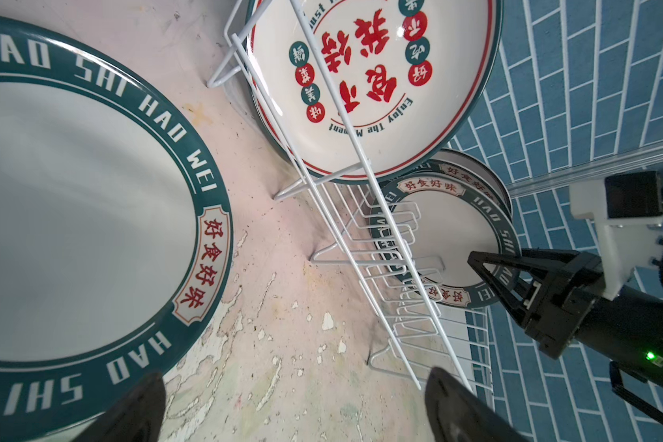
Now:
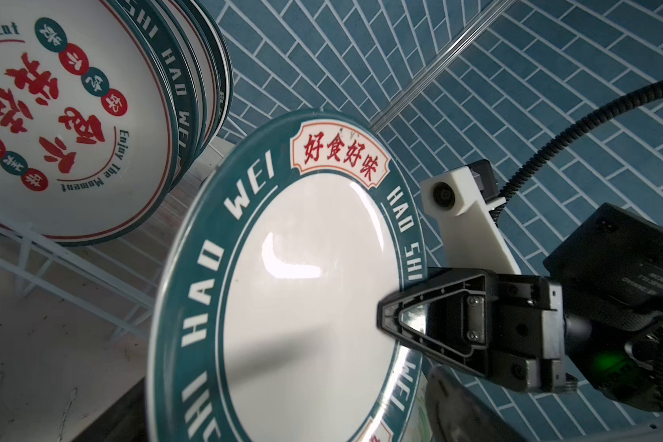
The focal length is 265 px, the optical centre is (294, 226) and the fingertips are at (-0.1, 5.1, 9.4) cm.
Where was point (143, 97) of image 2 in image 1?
[450, 78]
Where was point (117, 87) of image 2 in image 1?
[432, 61]
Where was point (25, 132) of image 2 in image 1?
[335, 73]
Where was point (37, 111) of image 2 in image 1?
[355, 59]
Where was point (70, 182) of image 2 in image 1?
[339, 124]
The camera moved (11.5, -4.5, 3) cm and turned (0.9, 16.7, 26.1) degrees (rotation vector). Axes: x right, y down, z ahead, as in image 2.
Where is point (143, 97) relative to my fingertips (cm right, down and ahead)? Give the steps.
Match in image 1: (450, 78)
Lens distortion: small
Without the rotation = (450, 78) rotated by (-0.9, -16.7, -26.1) degrees = (291, 63)
Shift in x = 291 - 143 = 148 px
Pixels from centre = 291 - 294 = -3 px
Depth = (focal length * move right - pixels from centre * move ahead) / shift = (265 * 11.5 - (-3) * 3) / 148 = (3047.5 - (-9)) / 148 = 3056.5 / 148 = 20.7 cm
Right of the camera ~ -11.7 cm
Down from the camera ~ -9.5 cm
Offset = (right, down, depth) - fingertips = (-11.7, -9.5, 20.7) - (-0.1, 5.1, 9.4) = (-11.6, -14.6, 11.3) cm
Between the fingers? no
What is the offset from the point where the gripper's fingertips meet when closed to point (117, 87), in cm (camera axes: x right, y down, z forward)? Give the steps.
Match in image 1: (432, 61)
Lens distortion: small
Without the rotation = (432, 61) rotated by (-0.9, -16.7, -26.1) degrees = (270, 52)
Shift in x = 270 - 117 = 153 px
Pixels from centre = 270 - 294 = -24 px
Depth = (focal length * move right - pixels from centre * move ahead) / shift = (265 * 11.5 - (-24) * 3) / 153 = (3047.5 - (-72)) / 153 = 3119.5 / 153 = 20.4 cm
Right of the camera ~ -13.5 cm
Down from the camera ~ -10.1 cm
Offset = (right, down, depth) - fingertips = (-13.5, -10.1, 20.4) - (-0.1, 5.1, 9.4) = (-13.4, -15.2, 11.0) cm
Between the fingers? no
